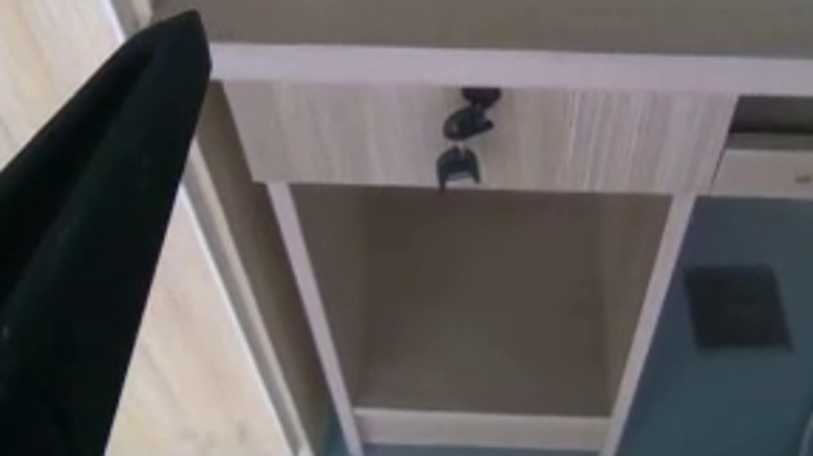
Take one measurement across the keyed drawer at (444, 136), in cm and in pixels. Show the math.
True size ≈ 28.4 cm
Opposite edges: (240, 131), (722, 144)
Apparent size = √((722 - 240)² + (144 - 131)²) = 482 px
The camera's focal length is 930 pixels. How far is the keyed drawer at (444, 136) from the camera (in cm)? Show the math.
Distance = focal length × true size / apparent size = 930 × 28.4 / 482 = 54.8 cm
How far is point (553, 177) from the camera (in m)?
0.573
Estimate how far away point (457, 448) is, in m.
1.022
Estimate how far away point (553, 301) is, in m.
1.000
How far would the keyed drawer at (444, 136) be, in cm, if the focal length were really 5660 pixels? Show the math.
Distance = focal length × true size / apparent size = 5660 × 28.4 / 482 = 333.5 cm
